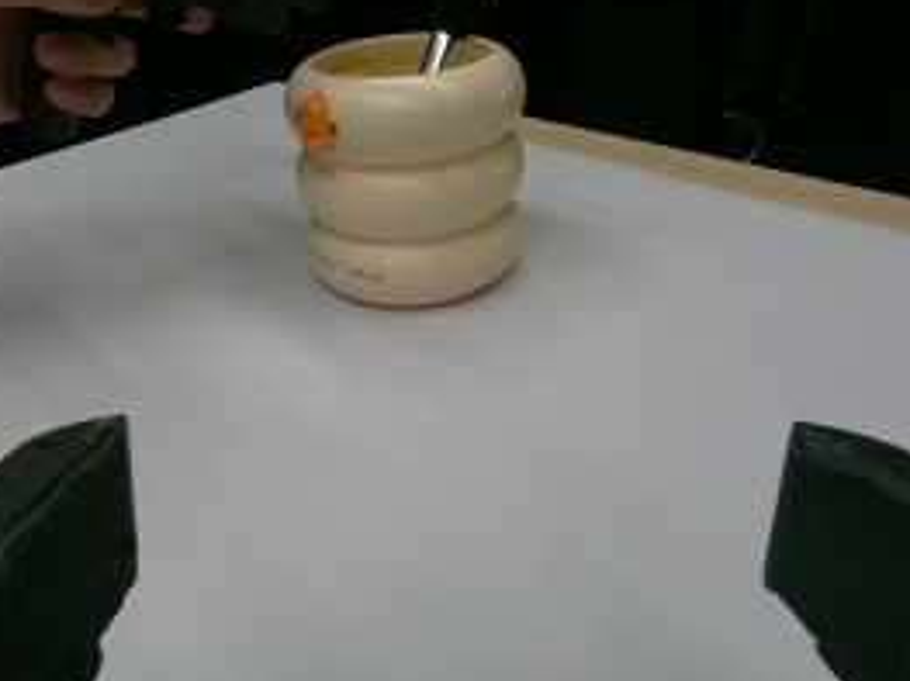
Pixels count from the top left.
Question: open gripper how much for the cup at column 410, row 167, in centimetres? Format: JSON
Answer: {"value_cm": 9.5}

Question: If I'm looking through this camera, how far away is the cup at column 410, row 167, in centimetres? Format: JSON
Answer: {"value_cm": 30.0}

